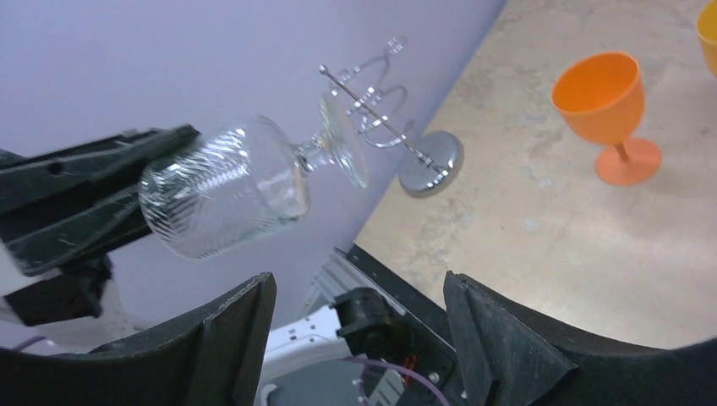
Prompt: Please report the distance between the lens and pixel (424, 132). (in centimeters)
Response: 83

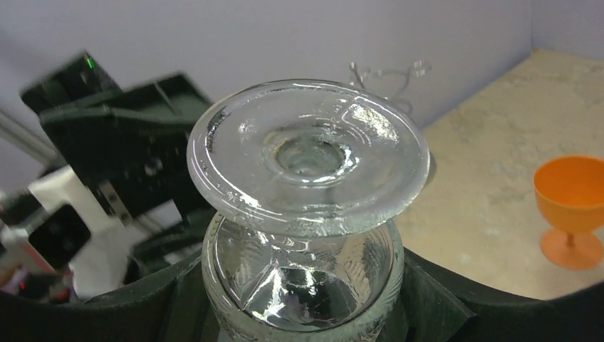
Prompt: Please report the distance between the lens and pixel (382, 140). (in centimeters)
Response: 8

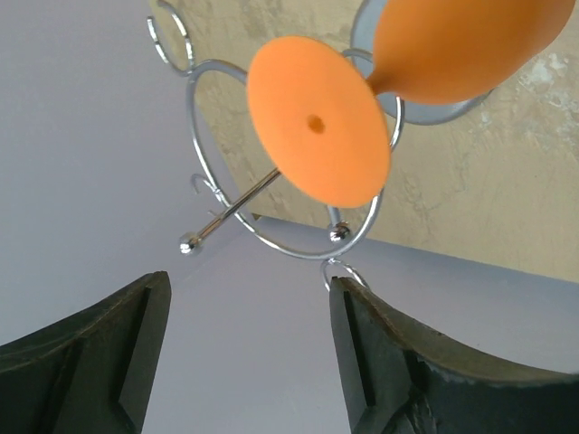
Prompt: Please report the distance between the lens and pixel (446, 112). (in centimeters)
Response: 39

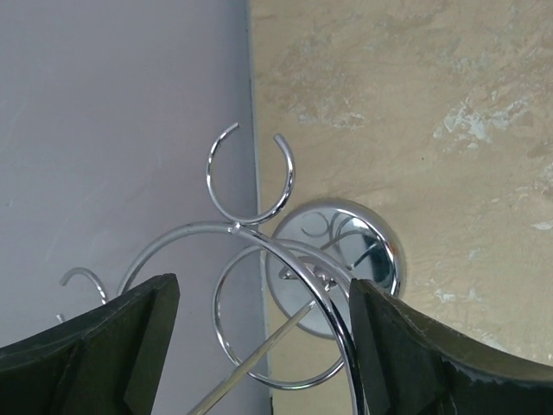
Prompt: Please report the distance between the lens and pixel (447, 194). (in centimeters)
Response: 35

